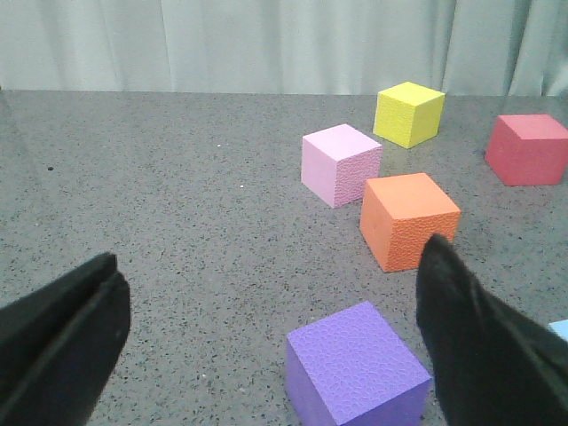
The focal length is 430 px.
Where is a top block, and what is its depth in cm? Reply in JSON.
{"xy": [409, 106], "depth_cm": 53.9}
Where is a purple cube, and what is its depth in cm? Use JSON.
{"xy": [353, 374], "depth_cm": 23.8}
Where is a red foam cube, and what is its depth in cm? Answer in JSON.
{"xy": [527, 148], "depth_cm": 46.8}
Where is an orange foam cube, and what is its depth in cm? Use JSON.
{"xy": [406, 208], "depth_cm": 36.1}
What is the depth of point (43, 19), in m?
0.677
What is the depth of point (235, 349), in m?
0.319
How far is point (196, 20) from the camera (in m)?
0.666
